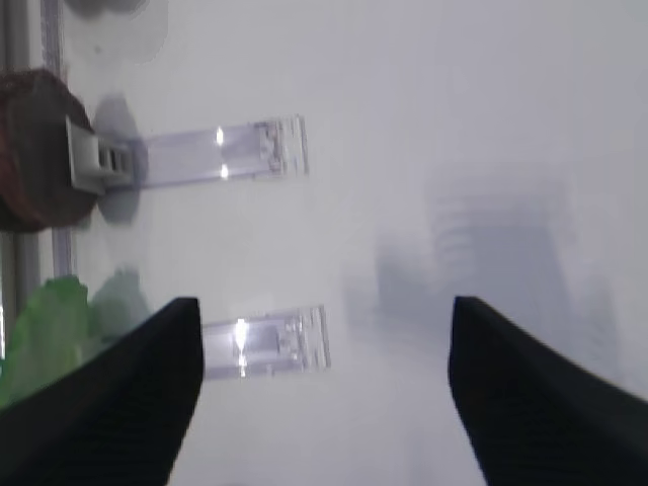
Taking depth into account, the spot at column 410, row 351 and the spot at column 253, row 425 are 4.4 inches apart.
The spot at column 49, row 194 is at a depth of 10.8 inches.
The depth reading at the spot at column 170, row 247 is 13.1 inches.
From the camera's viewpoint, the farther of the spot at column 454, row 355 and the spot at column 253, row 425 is the spot at column 253, row 425.
